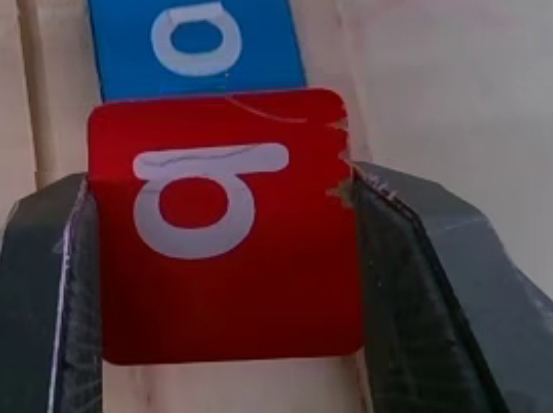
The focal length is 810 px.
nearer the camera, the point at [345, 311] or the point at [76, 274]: The point at [76, 274].
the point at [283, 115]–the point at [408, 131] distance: 3 cm.
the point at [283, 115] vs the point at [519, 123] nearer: The point at [283, 115].
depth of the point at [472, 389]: 7 cm.
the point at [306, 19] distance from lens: 13 cm.
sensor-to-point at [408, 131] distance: 13 cm.
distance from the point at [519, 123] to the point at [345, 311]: 5 cm.
